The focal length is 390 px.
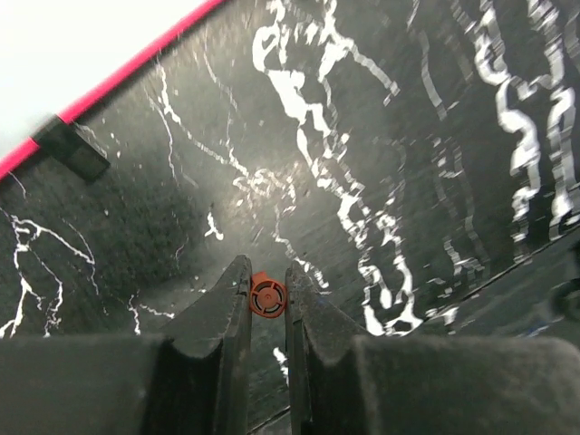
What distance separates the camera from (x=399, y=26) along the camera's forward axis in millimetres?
229

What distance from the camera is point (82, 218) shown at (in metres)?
0.187

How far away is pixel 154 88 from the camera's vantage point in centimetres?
18.8

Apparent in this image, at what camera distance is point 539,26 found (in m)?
0.266

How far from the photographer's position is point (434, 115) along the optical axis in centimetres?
25.0

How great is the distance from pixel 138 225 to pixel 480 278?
24.2 cm

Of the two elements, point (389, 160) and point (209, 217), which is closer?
point (209, 217)

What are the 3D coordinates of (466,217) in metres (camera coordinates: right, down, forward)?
(0.122, 0.000, 0.276)

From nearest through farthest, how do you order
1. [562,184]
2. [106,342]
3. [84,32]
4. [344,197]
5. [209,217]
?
[106,342], [84,32], [209,217], [344,197], [562,184]

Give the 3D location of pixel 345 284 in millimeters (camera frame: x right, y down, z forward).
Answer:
(35, 42, 250)

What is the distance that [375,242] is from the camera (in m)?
0.252

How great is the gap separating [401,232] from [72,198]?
19.3 centimetres

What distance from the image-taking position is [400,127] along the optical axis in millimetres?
242

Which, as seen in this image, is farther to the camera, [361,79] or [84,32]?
[361,79]

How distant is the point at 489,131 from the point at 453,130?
0.031 metres

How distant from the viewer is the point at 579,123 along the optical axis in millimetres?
298

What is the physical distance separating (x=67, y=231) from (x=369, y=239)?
0.561 ft
